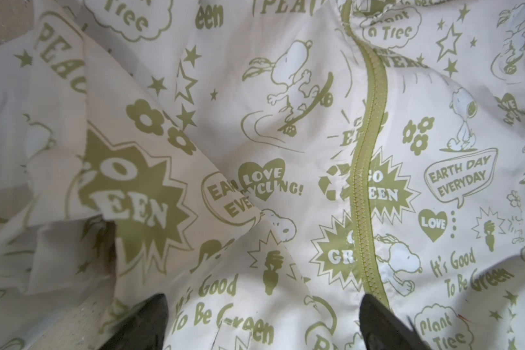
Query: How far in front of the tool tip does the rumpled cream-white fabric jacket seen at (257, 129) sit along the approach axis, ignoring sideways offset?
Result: Looks like 9.2 cm.
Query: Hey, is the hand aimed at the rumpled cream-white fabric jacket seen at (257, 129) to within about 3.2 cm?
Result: No.
